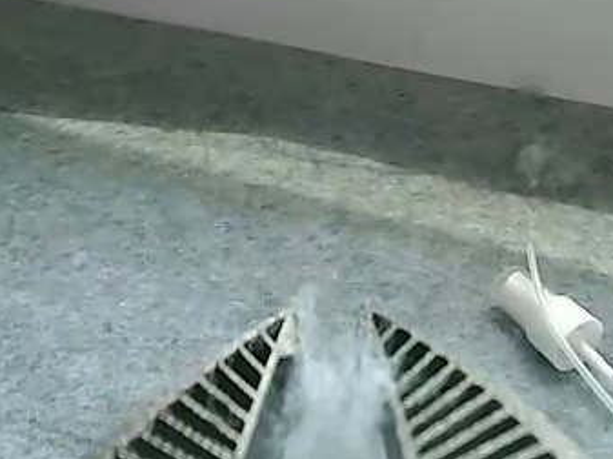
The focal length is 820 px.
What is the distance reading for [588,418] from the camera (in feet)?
0.922

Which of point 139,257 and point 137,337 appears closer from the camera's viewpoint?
point 137,337

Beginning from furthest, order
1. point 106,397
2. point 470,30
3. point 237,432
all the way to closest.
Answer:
point 470,30 > point 106,397 > point 237,432

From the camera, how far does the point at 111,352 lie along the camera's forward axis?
0.977ft

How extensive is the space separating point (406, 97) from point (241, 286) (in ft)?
0.584

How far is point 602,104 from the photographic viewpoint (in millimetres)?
452

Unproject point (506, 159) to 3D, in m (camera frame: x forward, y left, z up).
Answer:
(0.408, -0.101, 0.035)

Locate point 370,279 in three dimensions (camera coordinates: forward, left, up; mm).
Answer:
(333, -26, -20)

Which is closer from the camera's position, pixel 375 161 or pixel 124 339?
pixel 124 339

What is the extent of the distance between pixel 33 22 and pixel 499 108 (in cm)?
28.6

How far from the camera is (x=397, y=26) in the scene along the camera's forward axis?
1.524 feet

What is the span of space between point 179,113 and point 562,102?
0.212 meters

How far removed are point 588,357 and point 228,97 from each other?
9.53 inches

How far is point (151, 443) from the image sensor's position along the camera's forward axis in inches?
4.06

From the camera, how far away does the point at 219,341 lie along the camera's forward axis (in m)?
0.304

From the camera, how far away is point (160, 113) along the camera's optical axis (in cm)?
43.0

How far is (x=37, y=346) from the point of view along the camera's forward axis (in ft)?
0.981

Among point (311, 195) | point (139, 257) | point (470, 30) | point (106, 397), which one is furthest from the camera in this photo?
point (470, 30)

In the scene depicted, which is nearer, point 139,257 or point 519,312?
point 519,312

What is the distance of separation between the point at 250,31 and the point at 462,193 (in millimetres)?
188

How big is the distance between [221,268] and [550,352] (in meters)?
0.133

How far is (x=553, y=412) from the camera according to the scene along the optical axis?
28.3cm

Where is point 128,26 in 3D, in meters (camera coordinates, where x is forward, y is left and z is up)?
(0.510, 0.110, 0.125)
